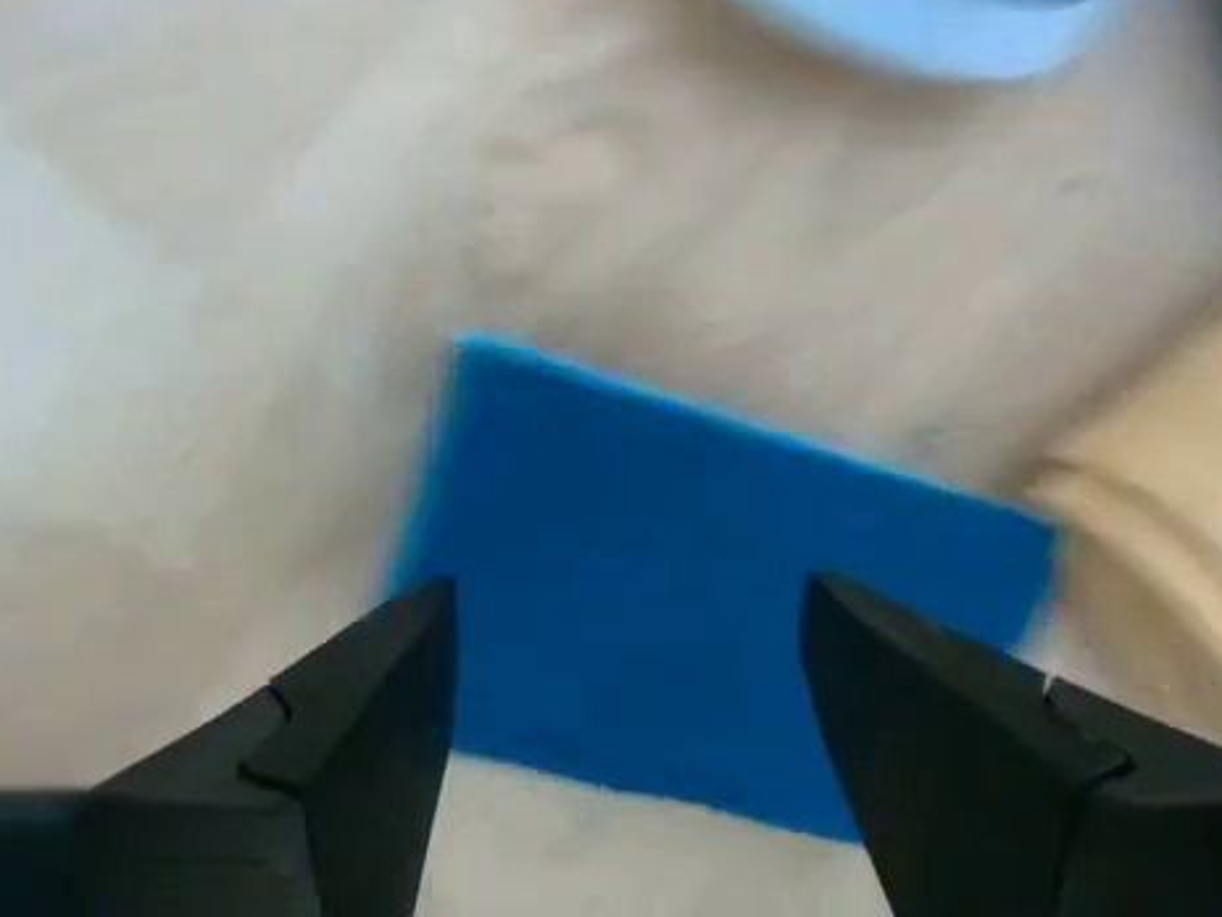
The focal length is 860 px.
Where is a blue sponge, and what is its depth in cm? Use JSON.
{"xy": [628, 520], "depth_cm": 14.6}
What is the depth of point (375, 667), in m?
0.077
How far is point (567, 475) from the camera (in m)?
0.143
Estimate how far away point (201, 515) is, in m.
0.145
